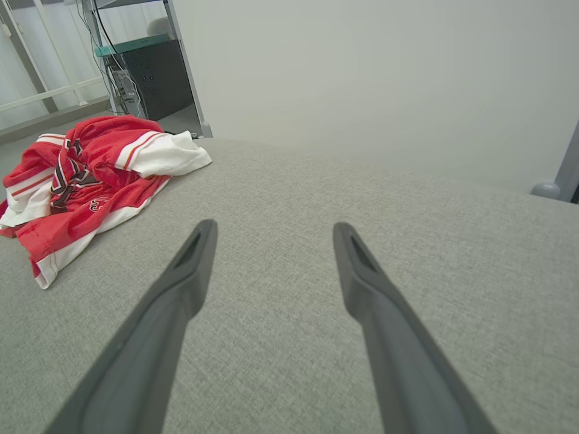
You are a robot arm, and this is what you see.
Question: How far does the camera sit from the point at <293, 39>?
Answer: around 67.5 cm

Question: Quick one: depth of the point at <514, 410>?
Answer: around 13.8 cm

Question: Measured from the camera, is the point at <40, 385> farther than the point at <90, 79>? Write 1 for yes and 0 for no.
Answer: 0

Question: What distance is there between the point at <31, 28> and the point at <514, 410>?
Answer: around 340.9 cm

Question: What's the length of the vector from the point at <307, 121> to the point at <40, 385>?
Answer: around 72.0 cm

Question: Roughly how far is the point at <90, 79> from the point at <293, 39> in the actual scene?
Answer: around 286.2 cm

